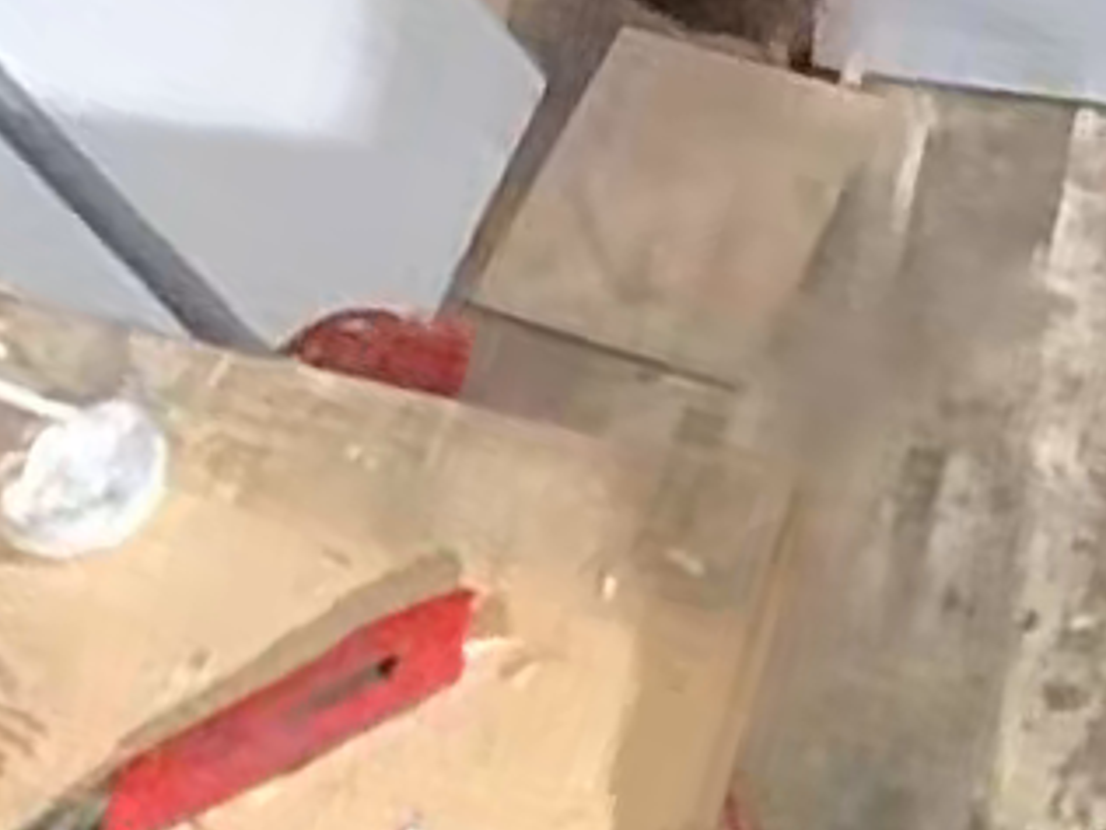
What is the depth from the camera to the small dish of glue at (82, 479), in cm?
73.8
